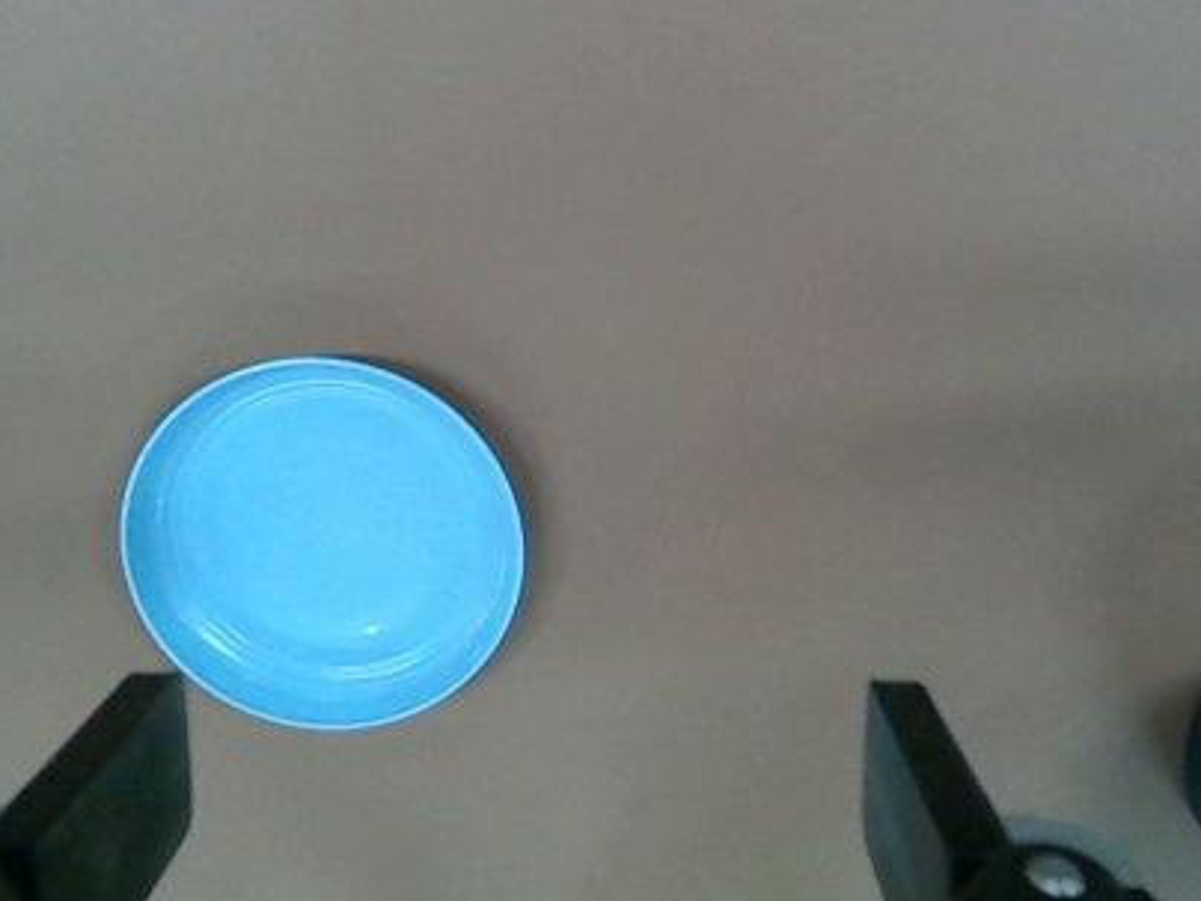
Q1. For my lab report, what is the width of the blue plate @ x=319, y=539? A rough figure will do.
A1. 20 cm

